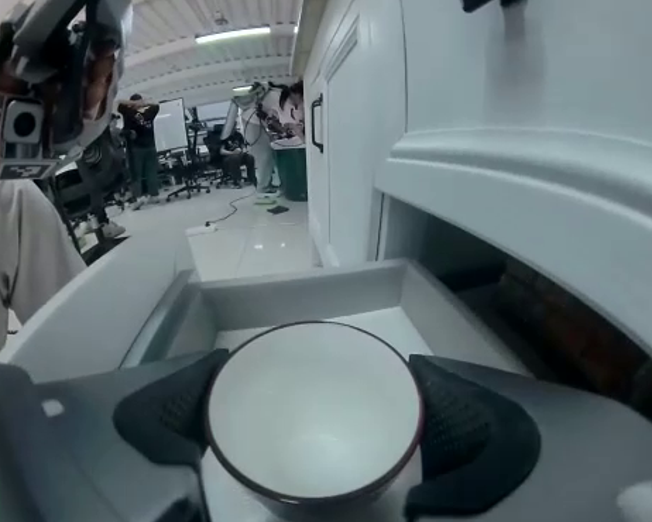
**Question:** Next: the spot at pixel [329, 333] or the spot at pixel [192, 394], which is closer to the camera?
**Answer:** spot at pixel [192, 394]

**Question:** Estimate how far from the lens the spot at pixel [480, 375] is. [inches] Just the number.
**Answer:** 2.1

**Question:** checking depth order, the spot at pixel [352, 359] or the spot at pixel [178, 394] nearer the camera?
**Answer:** spot at pixel [178, 394]

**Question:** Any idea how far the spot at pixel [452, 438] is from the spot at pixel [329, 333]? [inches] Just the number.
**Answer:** 2.5

